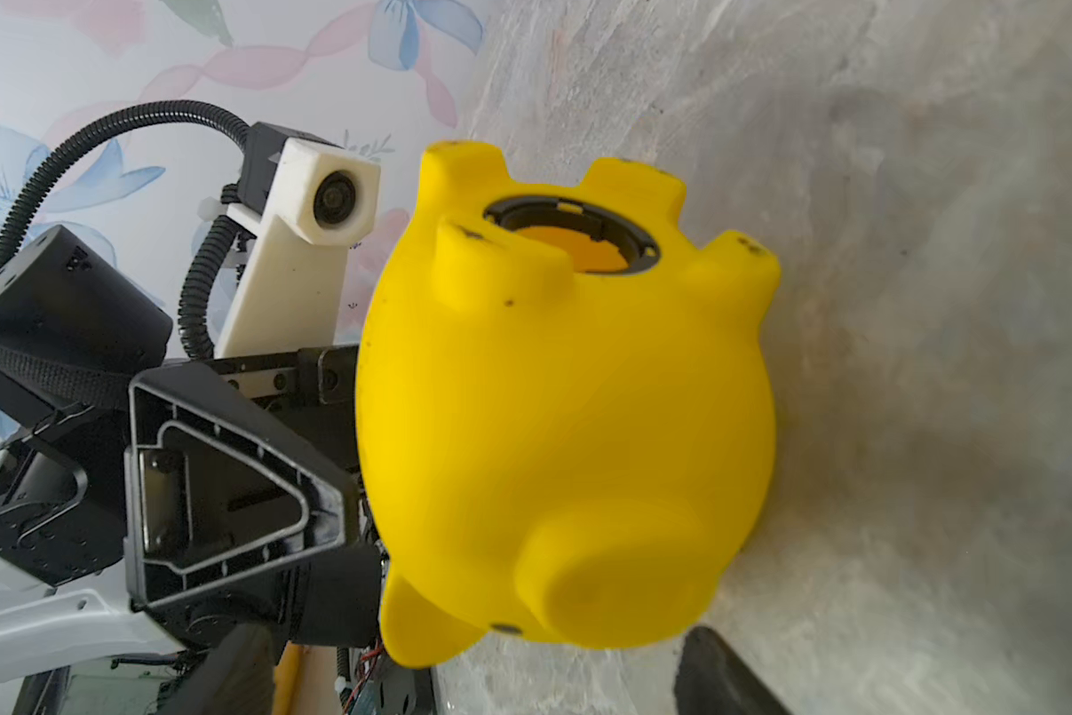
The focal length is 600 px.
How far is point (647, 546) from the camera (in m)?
0.100
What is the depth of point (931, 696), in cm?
10.7
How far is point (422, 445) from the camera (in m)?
0.104
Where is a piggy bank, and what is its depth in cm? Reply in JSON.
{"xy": [566, 418], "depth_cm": 10.0}
